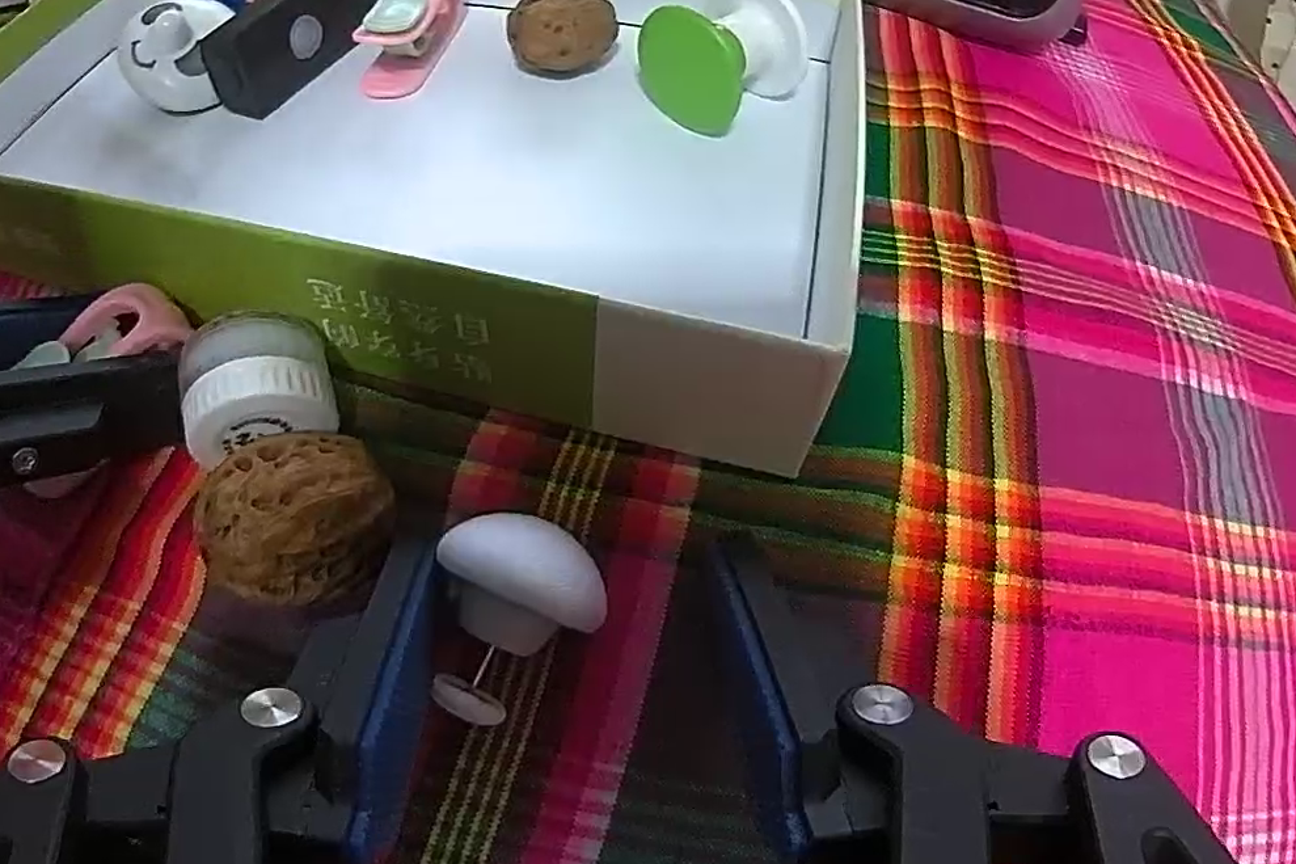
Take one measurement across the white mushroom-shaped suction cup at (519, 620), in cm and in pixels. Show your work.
True size ≈ 2.0 cm
Edges: (460, 618), (602, 623)
Apparent size = √((602 − 460)² + (623 − 618)²) = 142 px
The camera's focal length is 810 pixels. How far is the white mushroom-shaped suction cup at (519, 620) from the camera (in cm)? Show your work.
Depth = focal length × true size ÷ apparent size = 810 × 2.0 ÷ 142 = 11.4 cm
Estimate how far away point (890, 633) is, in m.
0.118
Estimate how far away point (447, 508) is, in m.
0.132
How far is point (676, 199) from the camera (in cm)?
18.1
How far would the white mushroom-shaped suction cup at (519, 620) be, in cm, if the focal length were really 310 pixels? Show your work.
Depth = focal length × true size ÷ apparent size = 310 × 2.0 ÷ 142 = 4.4 cm
